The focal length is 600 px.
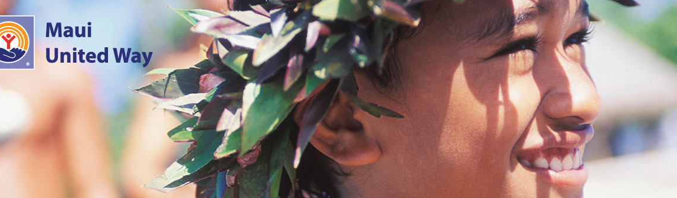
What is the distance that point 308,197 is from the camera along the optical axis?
197cm

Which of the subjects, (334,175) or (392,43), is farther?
(334,175)

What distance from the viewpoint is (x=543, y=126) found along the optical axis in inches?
48.9

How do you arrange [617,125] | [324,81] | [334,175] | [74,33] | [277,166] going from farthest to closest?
[617,125] > [74,33] > [334,175] > [277,166] > [324,81]

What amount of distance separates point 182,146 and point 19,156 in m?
0.75

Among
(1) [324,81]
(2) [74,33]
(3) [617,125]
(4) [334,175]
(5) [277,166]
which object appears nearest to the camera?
(1) [324,81]

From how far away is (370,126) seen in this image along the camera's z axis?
1285mm

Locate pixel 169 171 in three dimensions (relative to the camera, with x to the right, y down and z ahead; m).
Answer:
(-0.38, 0.16, 1.32)

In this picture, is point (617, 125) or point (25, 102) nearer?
point (25, 102)

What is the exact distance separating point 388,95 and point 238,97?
0.31 metres

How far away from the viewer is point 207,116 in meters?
1.17

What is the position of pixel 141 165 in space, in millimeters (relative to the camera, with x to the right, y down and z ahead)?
(-975, 331, 2905)

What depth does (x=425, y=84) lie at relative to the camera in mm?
1227

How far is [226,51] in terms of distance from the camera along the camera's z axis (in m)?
1.13

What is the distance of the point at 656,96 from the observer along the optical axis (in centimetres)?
1163

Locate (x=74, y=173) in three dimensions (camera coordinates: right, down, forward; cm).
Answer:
(-130, 37, 286)

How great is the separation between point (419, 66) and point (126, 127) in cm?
222

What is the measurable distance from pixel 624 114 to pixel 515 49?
11384 mm

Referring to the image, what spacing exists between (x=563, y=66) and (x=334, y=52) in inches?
21.2

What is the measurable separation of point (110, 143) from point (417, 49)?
2.23 metres

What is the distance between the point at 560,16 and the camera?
4.11 feet

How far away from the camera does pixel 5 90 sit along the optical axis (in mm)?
2658

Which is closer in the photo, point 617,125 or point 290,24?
point 290,24
